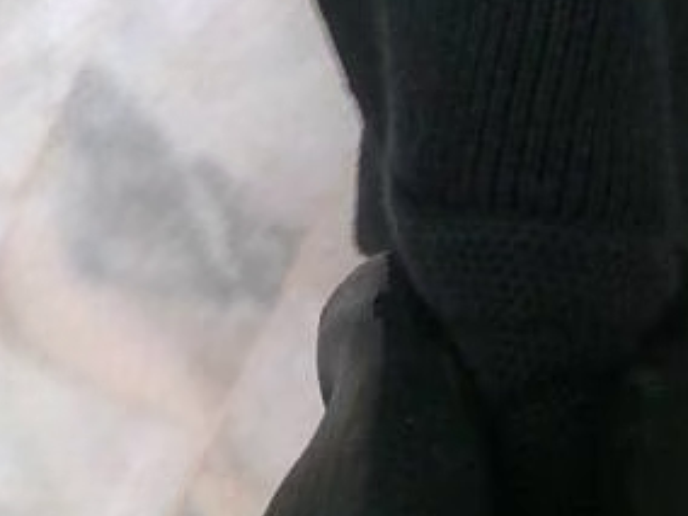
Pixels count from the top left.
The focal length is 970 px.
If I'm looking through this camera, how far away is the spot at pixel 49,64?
I'd say 0.838 m.
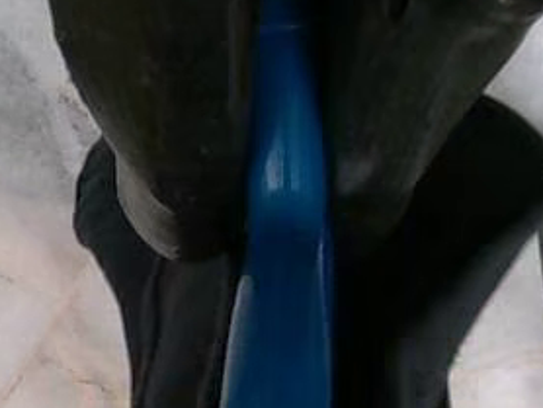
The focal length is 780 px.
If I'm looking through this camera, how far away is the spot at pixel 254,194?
I'd say 0.080 m.
